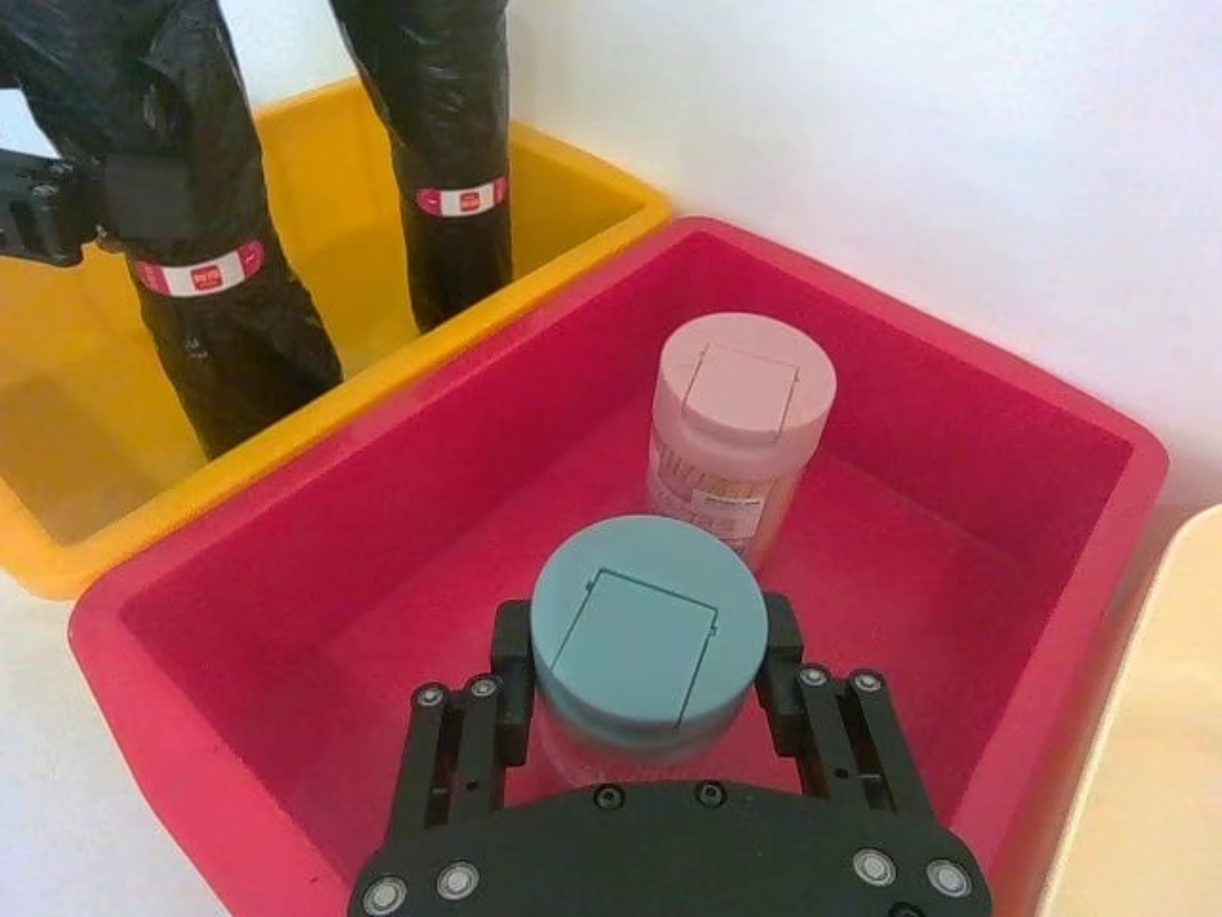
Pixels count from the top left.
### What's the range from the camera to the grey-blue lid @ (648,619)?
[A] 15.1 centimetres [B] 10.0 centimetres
[A] 15.1 centimetres

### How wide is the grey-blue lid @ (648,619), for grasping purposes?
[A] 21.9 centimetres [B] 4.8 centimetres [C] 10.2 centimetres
[B] 4.8 centimetres

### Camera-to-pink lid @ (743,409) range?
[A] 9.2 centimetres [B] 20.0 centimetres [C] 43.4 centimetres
[B] 20.0 centimetres

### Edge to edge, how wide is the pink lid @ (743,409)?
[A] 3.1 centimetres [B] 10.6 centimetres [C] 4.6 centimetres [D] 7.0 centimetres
[C] 4.6 centimetres

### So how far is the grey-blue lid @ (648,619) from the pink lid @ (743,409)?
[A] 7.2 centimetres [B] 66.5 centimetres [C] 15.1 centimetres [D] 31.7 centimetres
[A] 7.2 centimetres

